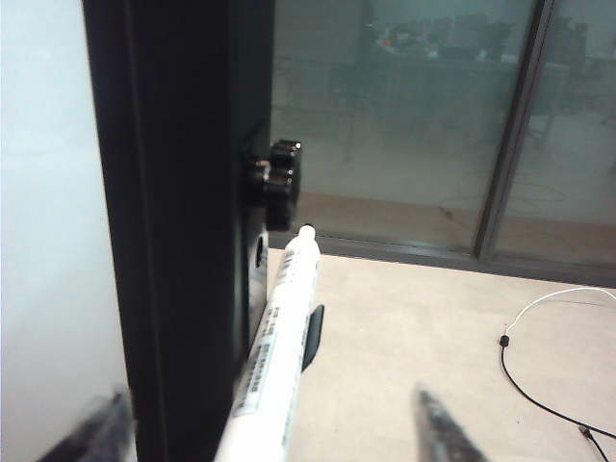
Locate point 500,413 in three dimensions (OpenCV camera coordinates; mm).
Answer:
(514, 507, 1213)

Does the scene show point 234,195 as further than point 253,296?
No

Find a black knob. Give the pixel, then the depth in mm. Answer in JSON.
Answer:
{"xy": [274, 183], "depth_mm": 96}

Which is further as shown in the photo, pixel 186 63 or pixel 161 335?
pixel 161 335

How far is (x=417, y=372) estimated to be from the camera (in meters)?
1.306

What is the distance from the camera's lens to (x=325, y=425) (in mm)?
1093

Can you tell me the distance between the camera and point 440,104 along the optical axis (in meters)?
1.585

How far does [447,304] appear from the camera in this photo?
164.5cm

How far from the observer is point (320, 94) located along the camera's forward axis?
156.8 cm

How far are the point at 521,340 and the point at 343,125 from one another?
38.97 inches

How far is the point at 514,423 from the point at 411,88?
1.110 meters

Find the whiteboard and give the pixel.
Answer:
[47,192]

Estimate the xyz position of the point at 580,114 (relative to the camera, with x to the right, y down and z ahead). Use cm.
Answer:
(97.3, -42.0, 160.0)

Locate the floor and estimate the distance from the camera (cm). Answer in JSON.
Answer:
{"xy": [403, 338], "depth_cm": 143.6}

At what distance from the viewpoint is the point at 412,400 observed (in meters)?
1.202

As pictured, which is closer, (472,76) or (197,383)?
(197,383)

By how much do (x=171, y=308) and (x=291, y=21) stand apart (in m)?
1.531

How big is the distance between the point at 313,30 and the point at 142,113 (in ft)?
5.025

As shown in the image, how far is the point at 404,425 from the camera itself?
1.122 m

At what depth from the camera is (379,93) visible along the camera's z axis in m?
1.567

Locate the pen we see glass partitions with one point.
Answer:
[414,125]
